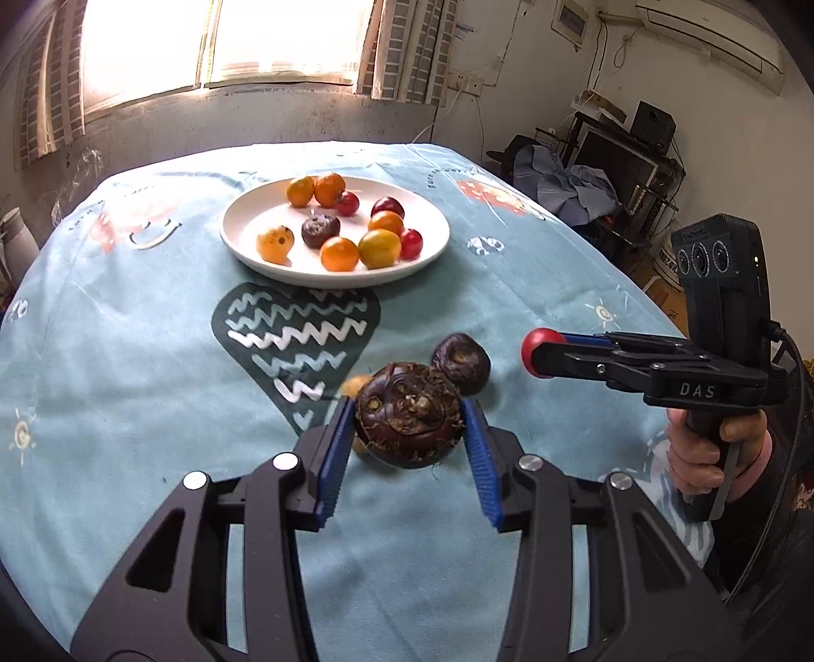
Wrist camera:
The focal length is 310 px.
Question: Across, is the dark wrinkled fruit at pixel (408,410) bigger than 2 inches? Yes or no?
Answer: no

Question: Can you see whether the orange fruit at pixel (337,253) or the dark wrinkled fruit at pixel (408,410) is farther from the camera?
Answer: orange fruit

